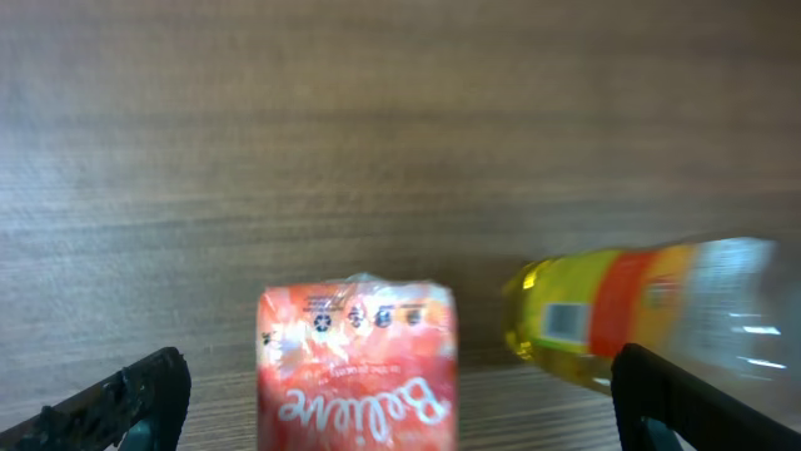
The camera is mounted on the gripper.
Prompt: Suppose the barcode label at 566,315 is dragged straight away from the bottle at 696,300. Which way does it move in the camera's view, left or right?
Response: left

Prompt: Sweeping the red plastic packet at 357,337 farther from the barcode label at 566,315: fingers go on which side of the red plastic packet at 357,337, left or right, in the camera view?
Response: right

Prompt: If this photo were rotated 90 degrees clockwise, would the red plastic packet at 357,337 end up below or above the bottle at 696,300?
Response: above

Prompt: Switching sharp focus from the barcode label at 566,315 to the red plastic packet at 357,337, should the focus distance move nearer or farther?
Response: nearer

Prompt: If a depth cutoff kept only the closer of the bottle at 696,300 and the barcode label at 566,315, would the bottle at 696,300 be cut out?
Response: no

